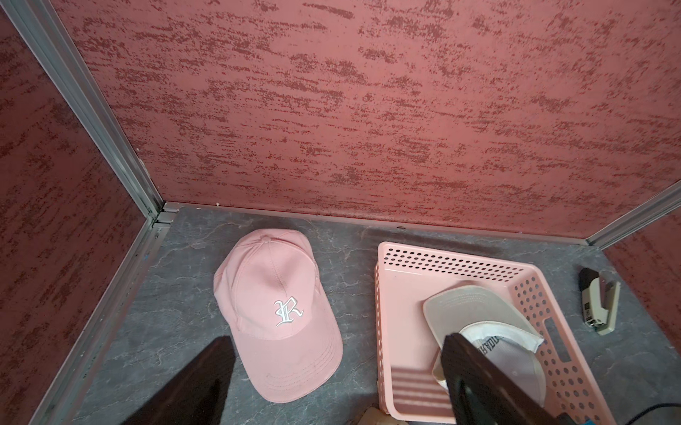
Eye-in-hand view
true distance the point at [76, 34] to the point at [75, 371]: 461mm
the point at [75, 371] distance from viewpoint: 367mm
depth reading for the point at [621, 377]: 468mm
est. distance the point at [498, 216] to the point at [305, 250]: 528mm
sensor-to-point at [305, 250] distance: 419mm
